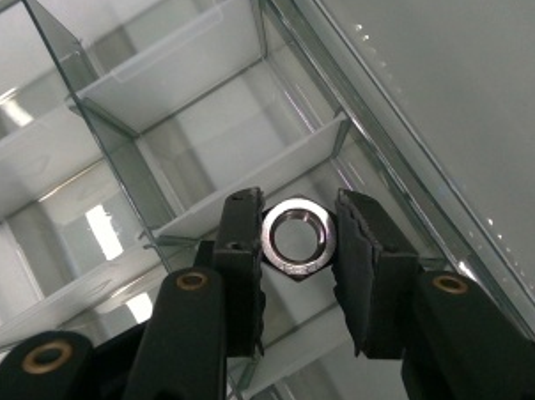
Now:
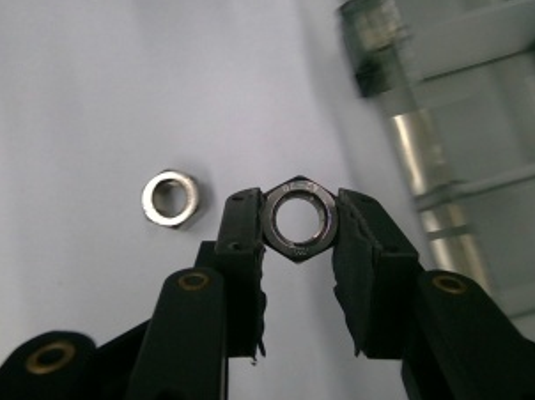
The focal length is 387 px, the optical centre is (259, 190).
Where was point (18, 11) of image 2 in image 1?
out of view
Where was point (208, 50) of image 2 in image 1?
out of view
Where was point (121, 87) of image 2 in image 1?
out of view
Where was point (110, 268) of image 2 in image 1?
out of view
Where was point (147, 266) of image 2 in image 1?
out of view
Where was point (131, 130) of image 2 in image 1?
out of view
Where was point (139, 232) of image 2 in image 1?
out of view
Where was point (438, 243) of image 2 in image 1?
hidden
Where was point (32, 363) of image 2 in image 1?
on the gripper
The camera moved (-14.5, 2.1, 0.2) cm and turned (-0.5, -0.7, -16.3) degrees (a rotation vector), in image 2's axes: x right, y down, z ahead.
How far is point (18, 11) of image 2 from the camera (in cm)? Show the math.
Same point in image 1: out of view, so can't triangulate
Estimated depth ≈ 17.5 cm
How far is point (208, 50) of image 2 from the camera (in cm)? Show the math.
Same point in image 1: out of view, so can't triangulate
Estimated depth ≈ 16.4 cm
